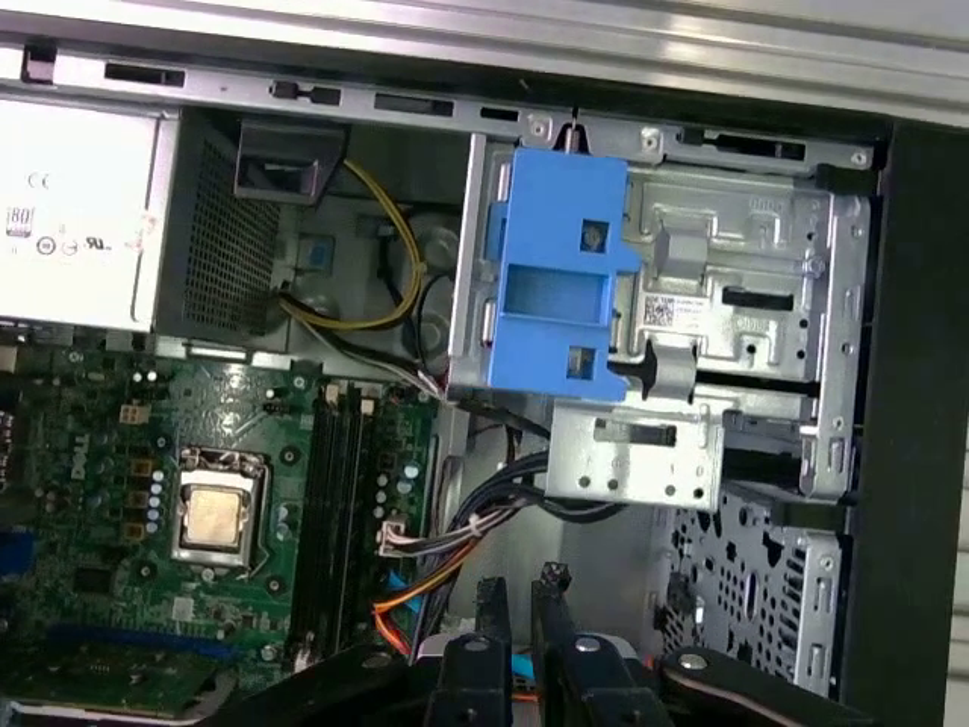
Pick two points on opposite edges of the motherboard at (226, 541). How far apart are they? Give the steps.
Real size ≈ 20.5 cm
Edge pixels: (21, 523), (374, 555)
Size in the image = √((374 − 21)² + (555 − 523)²) = 354 px
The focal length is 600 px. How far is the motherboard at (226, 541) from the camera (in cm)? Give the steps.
Distance = focal length × real size / size in the image = 600 × 20.5 / 354 = 34.7 cm
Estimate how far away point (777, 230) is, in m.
0.21
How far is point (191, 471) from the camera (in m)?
0.34
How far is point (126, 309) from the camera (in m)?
0.21
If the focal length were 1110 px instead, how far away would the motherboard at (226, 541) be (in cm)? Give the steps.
Distance = focal length × real size / size in the image = 1110 × 20.5 / 354 = 64.3 cm
